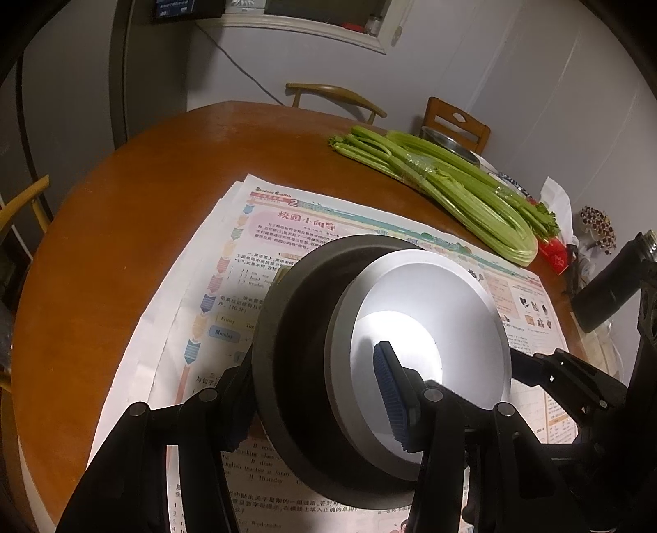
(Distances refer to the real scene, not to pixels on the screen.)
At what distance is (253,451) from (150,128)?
51.5 centimetres

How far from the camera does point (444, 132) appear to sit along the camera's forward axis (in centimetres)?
98.7

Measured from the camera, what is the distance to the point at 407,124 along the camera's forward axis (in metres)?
1.162

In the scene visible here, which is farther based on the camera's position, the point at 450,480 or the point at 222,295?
the point at 222,295

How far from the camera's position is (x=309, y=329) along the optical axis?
0.114 metres

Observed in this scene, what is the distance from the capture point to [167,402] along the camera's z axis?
126 millimetres

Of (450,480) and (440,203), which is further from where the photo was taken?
(440,203)

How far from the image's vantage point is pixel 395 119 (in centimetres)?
114.0

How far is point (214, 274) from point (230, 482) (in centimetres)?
15.6

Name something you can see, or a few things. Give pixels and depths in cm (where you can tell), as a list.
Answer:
- dark bottle [612, 283]
- round bowl [431, 304]: 13.9 cm
- newspaper [255, 263]: 21.1 cm
- round wooden table [123, 213]: 20.2 cm

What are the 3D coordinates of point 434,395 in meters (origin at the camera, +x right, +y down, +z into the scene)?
(0.038, 0.040, 0.076)

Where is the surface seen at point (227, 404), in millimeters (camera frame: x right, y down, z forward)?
(-33, 42, 75)

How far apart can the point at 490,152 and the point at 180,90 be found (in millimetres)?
1567

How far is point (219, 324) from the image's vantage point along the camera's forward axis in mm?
169

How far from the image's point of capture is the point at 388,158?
0.369m

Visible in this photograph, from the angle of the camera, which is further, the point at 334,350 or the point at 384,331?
the point at 384,331

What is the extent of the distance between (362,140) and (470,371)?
1.271 feet

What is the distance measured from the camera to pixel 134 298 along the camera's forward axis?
6.26 inches
